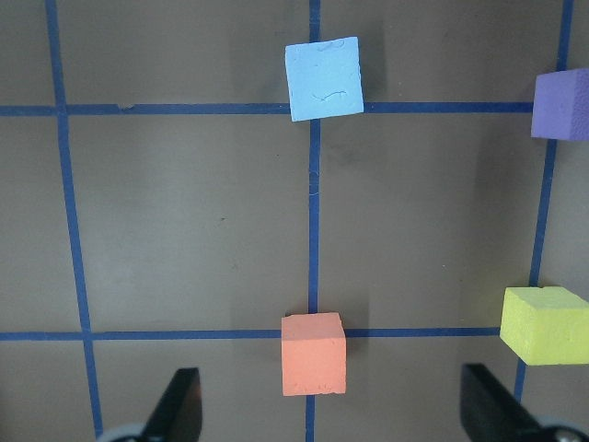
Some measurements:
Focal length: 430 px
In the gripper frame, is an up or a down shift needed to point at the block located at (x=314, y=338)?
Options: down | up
down

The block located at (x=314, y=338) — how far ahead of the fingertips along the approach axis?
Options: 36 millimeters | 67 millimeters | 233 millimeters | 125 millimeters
233 millimeters

